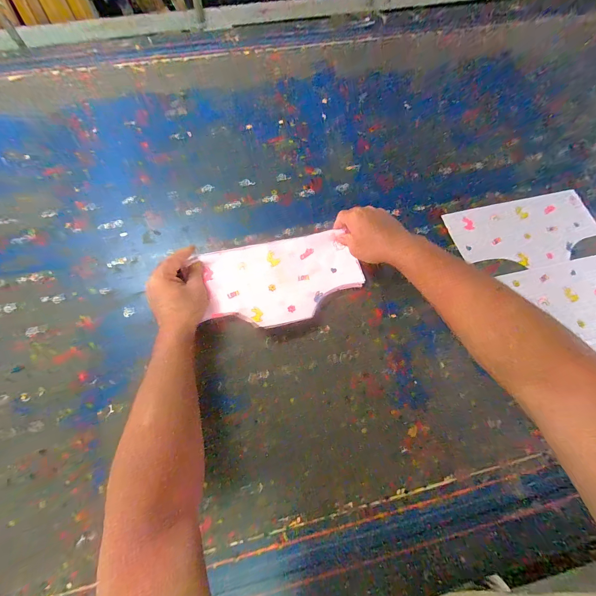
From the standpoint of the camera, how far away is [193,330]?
42.0 centimetres

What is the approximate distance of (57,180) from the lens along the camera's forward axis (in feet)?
1.834

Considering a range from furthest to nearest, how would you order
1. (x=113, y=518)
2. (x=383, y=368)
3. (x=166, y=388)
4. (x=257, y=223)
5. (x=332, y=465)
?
(x=257, y=223)
(x=383, y=368)
(x=332, y=465)
(x=166, y=388)
(x=113, y=518)

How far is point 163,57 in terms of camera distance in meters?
0.707

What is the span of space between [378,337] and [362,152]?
41.7 centimetres

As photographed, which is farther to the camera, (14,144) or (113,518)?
(14,144)

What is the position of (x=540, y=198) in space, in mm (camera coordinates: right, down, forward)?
(515, -213, 585)

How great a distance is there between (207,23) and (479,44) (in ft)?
2.329

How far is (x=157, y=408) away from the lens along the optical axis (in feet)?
1.102

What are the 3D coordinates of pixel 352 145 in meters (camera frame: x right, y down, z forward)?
(0.122, -0.345, 0.619)

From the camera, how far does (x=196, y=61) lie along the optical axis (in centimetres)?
70.2

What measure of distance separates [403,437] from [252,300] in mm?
322

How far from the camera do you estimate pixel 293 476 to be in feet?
1.320

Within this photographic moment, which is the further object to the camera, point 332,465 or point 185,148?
point 185,148

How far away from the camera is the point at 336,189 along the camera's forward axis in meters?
0.571

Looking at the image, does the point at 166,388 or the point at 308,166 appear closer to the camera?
the point at 166,388

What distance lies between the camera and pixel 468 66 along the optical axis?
660mm

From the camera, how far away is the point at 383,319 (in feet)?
1.576

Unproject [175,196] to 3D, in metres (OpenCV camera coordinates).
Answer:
(-0.248, -0.206, 0.554)

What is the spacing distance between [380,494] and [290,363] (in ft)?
0.744

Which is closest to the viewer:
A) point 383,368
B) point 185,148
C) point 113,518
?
point 113,518

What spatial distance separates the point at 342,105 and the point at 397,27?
13.41 inches

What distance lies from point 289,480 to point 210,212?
0.488m
